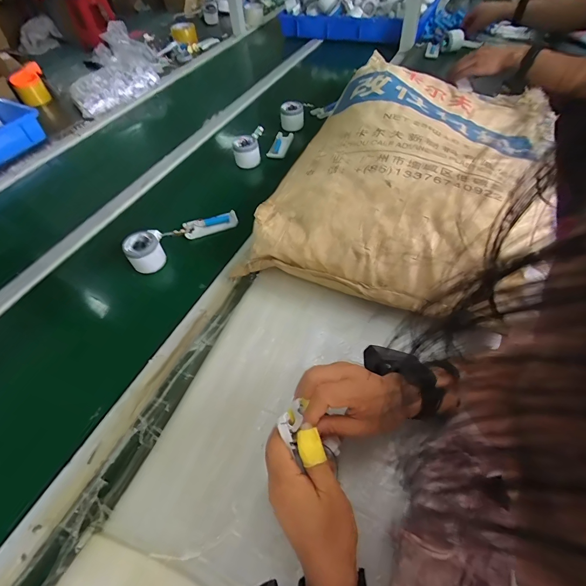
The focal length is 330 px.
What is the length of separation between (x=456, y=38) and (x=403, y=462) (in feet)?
4.261

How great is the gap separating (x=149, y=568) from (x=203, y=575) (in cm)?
5.6

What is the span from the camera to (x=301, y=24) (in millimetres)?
1222

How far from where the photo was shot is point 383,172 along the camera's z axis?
0.488 meters

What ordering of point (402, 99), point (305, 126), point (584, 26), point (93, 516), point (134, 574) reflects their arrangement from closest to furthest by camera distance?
point (134, 574), point (93, 516), point (402, 99), point (305, 126), point (584, 26)

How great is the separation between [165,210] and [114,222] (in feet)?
0.350

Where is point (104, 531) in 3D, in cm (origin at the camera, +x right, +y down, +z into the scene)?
(-20.6, 26.1, 35.9)

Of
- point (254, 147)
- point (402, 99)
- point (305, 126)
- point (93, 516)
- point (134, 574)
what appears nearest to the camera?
point (134, 574)

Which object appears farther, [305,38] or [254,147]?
[305,38]

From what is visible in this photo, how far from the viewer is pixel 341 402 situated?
0.299 metres

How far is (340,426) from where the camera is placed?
0.319 metres

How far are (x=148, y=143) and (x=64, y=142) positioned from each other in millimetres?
547

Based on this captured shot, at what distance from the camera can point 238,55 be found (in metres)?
1.361

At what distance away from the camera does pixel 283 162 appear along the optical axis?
2.643 ft

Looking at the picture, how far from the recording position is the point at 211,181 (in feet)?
2.412

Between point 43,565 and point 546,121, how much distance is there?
1.158 m

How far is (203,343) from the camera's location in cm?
49.3

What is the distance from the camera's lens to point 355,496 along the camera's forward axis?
374mm

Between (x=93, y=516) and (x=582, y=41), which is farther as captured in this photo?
(x=582, y=41)

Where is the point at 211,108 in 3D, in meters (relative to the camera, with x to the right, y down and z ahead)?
(-0.367, -0.829, 1.473)

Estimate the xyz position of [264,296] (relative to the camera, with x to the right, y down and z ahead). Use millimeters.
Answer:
(-43, 5, 504)

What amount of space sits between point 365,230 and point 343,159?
15.0 cm

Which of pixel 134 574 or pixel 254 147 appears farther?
pixel 254 147
